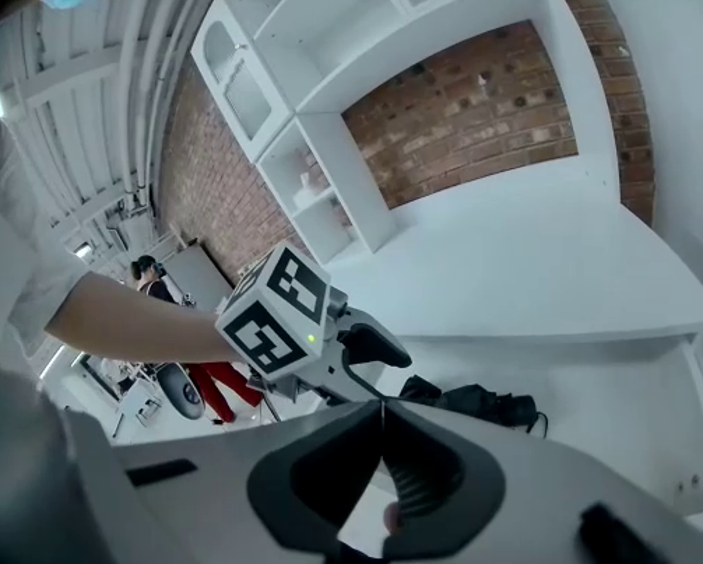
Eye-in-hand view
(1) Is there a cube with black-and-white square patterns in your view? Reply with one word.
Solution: Yes
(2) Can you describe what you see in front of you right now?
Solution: I see a white desk with shelves against a brick wall, a hand-held gripper with a black-and-white marker cube beside a person's arm, and another person in red trousers in the background.
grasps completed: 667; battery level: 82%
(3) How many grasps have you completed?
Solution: I have completed 667 grasps.
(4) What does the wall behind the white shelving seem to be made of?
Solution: It seems to be made of brick.
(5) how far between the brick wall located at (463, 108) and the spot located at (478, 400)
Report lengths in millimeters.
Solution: Roughly 848 mm in a straight line.
